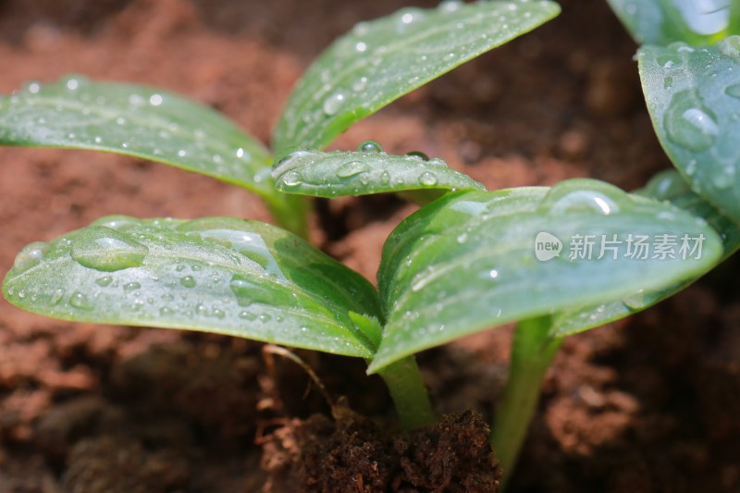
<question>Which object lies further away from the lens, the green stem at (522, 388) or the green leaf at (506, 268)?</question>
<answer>green stem</answer>
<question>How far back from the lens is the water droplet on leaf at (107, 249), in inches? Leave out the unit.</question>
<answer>4.8</answer>
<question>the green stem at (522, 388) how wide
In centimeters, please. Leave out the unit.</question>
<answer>0.4</answer>
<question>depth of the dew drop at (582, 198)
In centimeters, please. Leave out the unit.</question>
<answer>11.3</answer>
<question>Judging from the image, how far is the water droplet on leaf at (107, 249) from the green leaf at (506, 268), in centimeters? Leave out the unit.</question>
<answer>4.3</answer>
